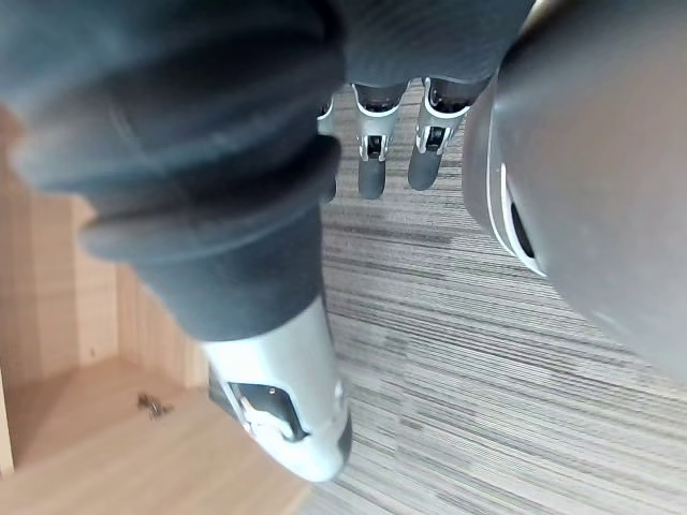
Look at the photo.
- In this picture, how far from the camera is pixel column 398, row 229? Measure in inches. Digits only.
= 24.9
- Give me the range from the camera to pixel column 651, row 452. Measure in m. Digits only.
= 0.470
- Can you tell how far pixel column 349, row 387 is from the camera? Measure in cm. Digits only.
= 73.9
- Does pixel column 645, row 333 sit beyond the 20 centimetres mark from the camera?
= No
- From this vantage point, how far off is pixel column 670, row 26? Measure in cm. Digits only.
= 6.0
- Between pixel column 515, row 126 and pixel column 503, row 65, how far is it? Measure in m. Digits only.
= 0.019
